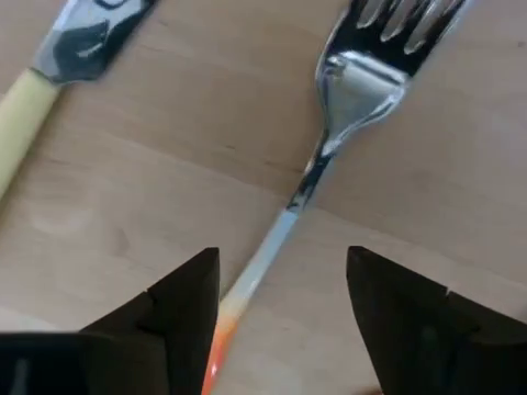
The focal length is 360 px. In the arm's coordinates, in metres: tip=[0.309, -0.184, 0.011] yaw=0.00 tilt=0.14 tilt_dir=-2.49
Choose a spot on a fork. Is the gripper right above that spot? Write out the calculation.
Fork: at (371, 59)
Going straight down, the gripper lands at: (282, 234)
Offset right in the image ≈ 0.020 m
Offset up in the image ≈ 0.057 m
Image right, in the arm's axes = (cos(yaw), sin(yaw)) = (cos(0.00), sin(0.00)) = (1.000, 0.000)
Image up, in the arm's axes = (-sin(yaw), cos(yaw)) = (0.000, 1.000)
Move = offset right × image right + offset up × image up = 0.020 × (1.000, 0.000) + 0.057 × (0.000, 1.000) = (0.020, 0.057) m
Target = tip + move = (0.309, -0.184) + (0.020, 0.057) = (0.329, -0.127) m
Distance to move = √(0.020² + 0.057²) = 0.060 m
Lined up (within 0.02 m)? 0.060 ≥ 0.02, so no
